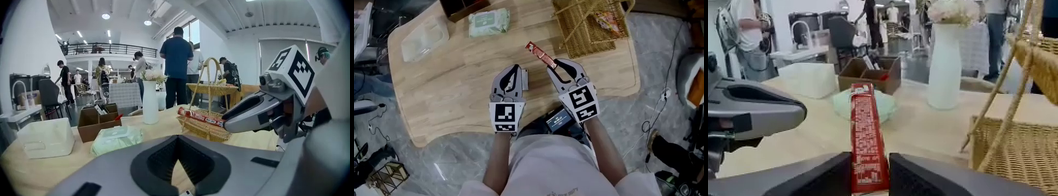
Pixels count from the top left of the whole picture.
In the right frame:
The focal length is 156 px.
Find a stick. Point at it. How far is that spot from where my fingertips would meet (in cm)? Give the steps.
Where the fingertips would meet: pixel (864, 149), depth ≈ 10.7 cm
Stick: pixel (866, 141), depth ≈ 11.7 cm
Ahead = object depth − fingertip depth = 11.7 − 10.7 = 1.0 cm
Right of the fingertips ≈ 0.1 cm
Down from the fingertips ≈ -0.2 cm
Distance = √(ahead² + right² + down²) = √(1.0² + 0.1² + (-0.2)²) = 1.0 cm
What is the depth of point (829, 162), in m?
0.089
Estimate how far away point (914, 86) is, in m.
0.597
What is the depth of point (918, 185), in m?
0.072
